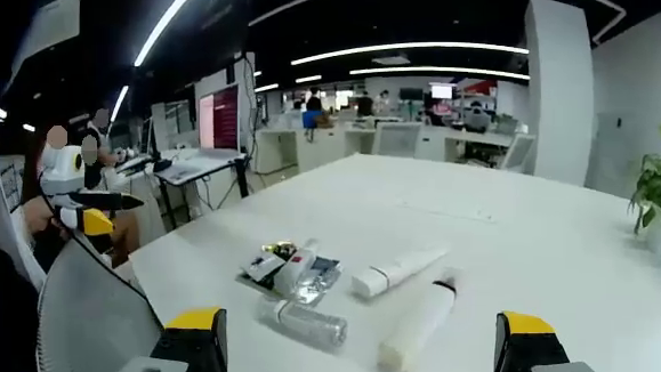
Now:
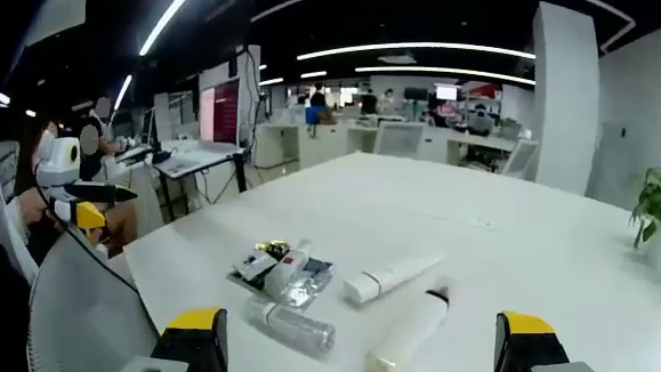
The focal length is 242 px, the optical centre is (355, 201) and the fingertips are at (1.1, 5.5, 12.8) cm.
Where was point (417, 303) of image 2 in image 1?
[425, 294]
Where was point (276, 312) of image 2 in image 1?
[288, 309]
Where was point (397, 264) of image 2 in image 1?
[403, 258]
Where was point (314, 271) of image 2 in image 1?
[322, 269]
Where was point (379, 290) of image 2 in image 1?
[387, 284]
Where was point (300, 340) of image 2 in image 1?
[313, 335]
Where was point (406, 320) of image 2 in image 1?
[415, 311]
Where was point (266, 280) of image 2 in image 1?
[275, 279]
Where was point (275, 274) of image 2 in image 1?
[284, 273]
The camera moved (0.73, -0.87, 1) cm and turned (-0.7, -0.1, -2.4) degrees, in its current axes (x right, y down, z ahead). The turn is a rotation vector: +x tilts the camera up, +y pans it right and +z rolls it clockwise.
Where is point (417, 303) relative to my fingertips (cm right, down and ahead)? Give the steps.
Match in image 1: (425, 294)
Lens distortion: too large to triangulate
Depth ≈ 26.9 cm
Right of the camera ≈ 7.6 cm
Down from the camera ≈ 12.5 cm
From the fingertips = (right, down, depth) − fingertips = (7.6, 12.5, 26.9) − (1.1, 5.5, 12.8) = (6.5, 7.0, 14.1) cm
Between the fingers? no
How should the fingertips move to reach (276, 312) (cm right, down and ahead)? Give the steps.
Match in image 1: (288, 309)
Lens distortion: too large to triangulate
Depth ≈ 26.2 cm
Right of the camera ≈ -9.6 cm
Down from the camera ≈ 13.6 cm
From the fingertips = (right, down, depth) − fingertips = (-9.6, 13.6, 26.2) − (1.1, 5.5, 12.8) = (-10.7, 8.1, 13.4) cm
Between the fingers? no
